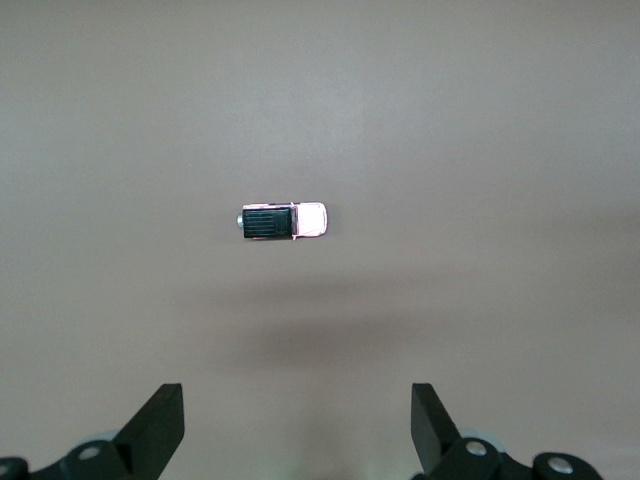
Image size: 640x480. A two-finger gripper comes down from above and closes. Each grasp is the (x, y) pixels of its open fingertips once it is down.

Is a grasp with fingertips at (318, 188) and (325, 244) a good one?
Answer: No

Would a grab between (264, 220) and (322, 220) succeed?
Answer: No

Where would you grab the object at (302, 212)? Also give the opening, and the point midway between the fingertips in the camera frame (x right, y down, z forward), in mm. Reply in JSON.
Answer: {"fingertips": [[285, 196], [287, 244]], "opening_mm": 74, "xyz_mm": [-56, -37, 595]}

